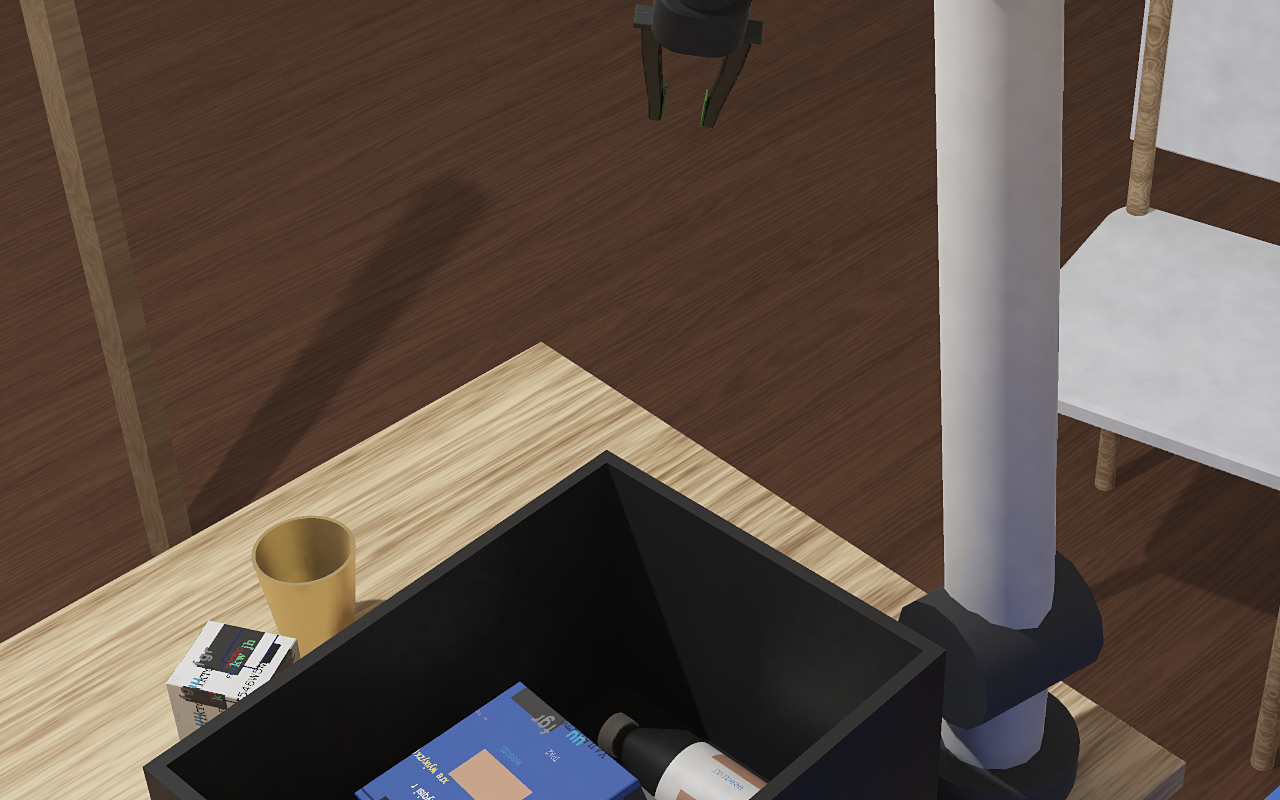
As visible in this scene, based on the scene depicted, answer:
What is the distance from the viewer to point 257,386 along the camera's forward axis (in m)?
3.358

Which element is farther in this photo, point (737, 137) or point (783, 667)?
point (737, 137)

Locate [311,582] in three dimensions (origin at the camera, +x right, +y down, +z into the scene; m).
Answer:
(-0.245, 0.136, 1.642)

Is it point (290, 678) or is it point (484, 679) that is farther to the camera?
point (484, 679)

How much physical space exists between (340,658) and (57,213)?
8.300 ft

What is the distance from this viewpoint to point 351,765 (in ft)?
4.820

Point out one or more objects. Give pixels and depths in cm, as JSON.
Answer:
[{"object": "cup", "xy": [304, 562], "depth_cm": 171.9}]

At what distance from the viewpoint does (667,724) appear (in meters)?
1.638

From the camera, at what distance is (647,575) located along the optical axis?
1.574 m

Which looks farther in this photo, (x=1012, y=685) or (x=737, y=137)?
(x=737, y=137)

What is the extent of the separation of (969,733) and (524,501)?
476 millimetres

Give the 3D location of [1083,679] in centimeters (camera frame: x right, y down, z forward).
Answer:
(56.4, 35.6, 280.5)

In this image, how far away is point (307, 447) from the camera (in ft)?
10.619

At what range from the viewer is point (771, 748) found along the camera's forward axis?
5.140ft

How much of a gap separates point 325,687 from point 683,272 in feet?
7.179

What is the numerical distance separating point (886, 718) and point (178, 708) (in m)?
0.497

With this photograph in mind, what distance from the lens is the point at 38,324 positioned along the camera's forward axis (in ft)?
11.511

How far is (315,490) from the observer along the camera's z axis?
6.138 feet
